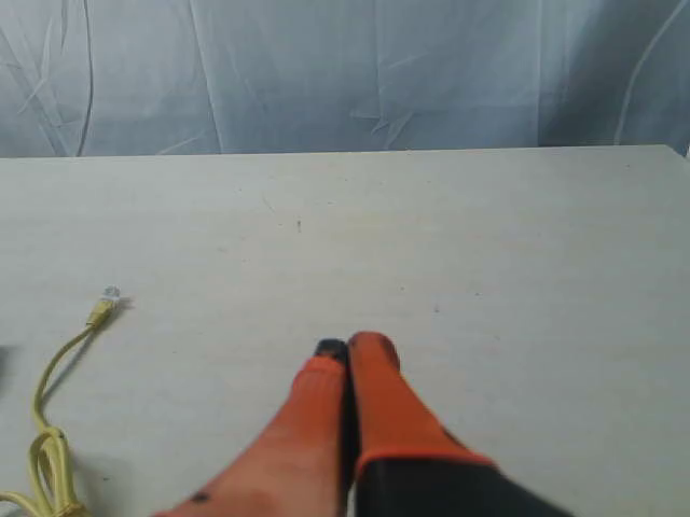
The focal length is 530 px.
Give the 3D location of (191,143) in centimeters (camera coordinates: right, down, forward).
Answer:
(-24.0, -14.7, 83.9)

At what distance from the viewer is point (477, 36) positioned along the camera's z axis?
712 millimetres

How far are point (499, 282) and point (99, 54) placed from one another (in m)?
0.667

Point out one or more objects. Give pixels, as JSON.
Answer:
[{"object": "cable", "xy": [50, 432]}]

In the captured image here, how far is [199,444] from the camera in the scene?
1.053 ft

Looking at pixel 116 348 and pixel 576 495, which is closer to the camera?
pixel 576 495

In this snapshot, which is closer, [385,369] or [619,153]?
[385,369]

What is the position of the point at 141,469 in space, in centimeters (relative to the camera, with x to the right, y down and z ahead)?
(-11.6, 13.4, 30.8)

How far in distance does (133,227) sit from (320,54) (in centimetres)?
36.8

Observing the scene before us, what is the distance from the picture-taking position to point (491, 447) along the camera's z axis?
31.0 cm

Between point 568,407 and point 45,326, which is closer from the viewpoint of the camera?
point 568,407

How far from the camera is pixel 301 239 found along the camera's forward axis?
0.512 metres

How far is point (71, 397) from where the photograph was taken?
35.6 cm

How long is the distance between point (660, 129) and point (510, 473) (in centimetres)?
64.3

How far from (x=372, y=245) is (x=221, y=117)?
42.3 cm

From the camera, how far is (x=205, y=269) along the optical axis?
0.477 m

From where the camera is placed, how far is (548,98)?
0.745 m

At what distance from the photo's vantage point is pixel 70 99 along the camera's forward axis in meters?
0.822
